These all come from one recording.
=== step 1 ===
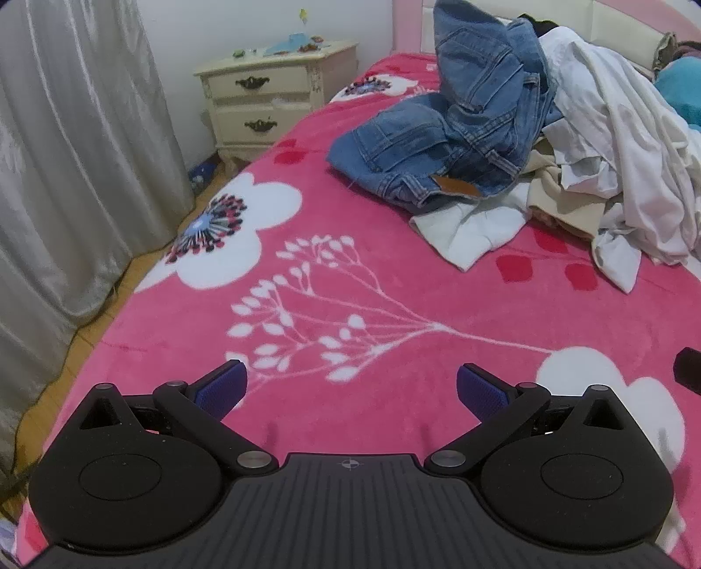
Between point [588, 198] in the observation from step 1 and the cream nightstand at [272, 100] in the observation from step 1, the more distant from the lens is the cream nightstand at [272, 100] in the observation from step 1.
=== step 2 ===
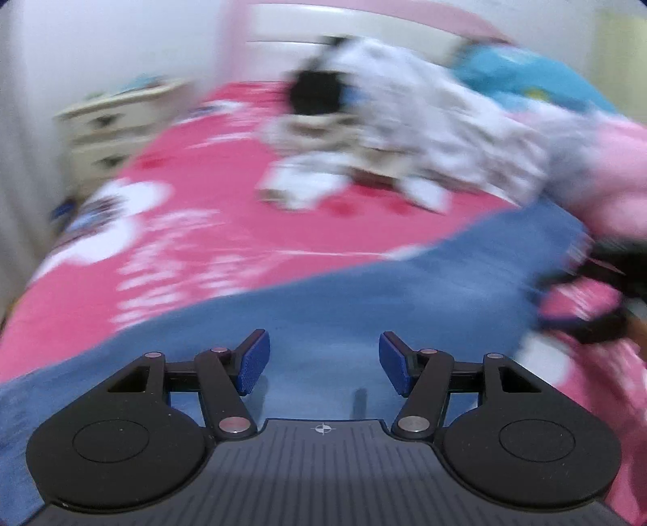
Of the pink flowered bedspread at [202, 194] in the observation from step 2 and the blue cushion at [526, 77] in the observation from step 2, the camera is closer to the pink flowered bedspread.
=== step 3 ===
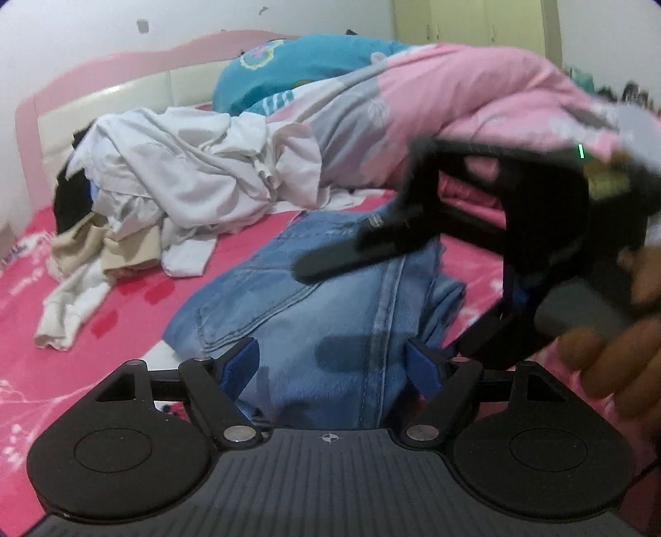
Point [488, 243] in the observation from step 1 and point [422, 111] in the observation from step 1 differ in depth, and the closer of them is point [488, 243] in the observation from step 1.
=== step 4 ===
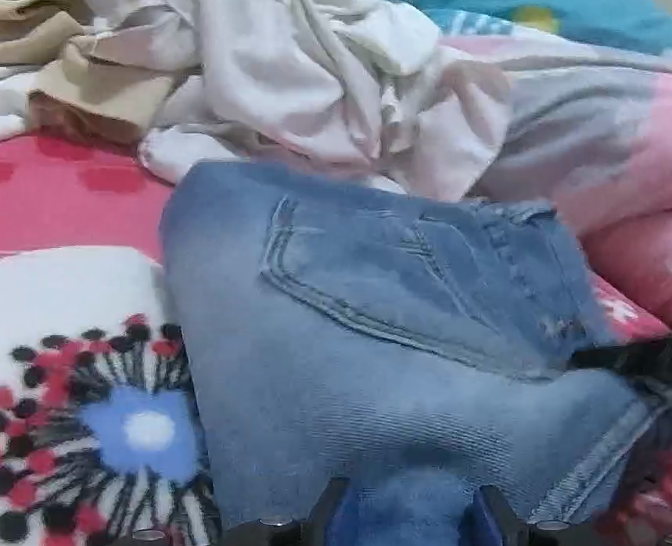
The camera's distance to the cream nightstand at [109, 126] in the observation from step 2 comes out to 87.1 cm.
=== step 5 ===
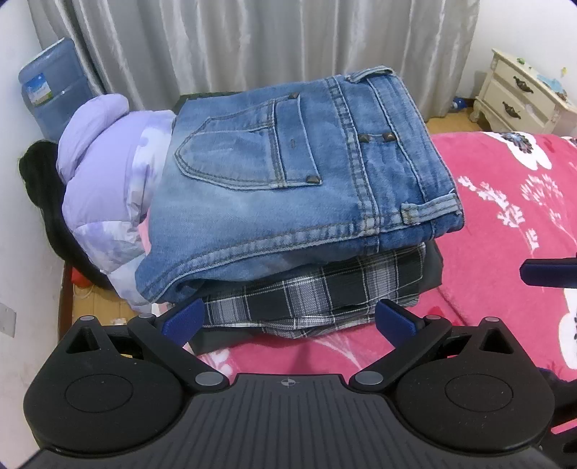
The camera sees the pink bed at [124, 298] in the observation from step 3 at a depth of 35.1 cm.
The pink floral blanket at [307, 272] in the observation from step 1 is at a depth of 32.5 cm.
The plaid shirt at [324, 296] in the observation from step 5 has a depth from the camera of 20.9 cm.
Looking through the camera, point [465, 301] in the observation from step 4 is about 24.8 cm away.
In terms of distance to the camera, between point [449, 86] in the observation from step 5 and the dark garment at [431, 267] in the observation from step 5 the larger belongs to point [449, 86] in the observation from step 5.
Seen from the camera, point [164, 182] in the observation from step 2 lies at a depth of 42.8 cm.
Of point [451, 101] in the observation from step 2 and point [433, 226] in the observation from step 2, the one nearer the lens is point [433, 226] in the observation from step 2.
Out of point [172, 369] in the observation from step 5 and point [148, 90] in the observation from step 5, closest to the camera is point [172, 369] in the observation from step 5.
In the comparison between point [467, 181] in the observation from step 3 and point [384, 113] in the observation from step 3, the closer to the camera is point [467, 181] in the observation from step 3.
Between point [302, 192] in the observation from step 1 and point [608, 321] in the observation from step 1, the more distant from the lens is point [302, 192] in the observation from step 1.
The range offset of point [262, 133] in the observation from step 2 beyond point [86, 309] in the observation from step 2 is 37.7 cm.
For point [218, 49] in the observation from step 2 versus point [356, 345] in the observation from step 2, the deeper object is point [218, 49] in the observation from step 2.
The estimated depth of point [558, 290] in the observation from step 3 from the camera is 12.1 cm.
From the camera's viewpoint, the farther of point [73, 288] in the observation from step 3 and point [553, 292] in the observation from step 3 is point [73, 288] in the observation from step 3.
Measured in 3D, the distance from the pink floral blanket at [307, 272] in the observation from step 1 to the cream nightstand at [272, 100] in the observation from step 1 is 99.8 cm.
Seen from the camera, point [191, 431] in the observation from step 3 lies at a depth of 5.6 cm.
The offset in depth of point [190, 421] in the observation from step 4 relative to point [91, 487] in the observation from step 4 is 3.8 cm.
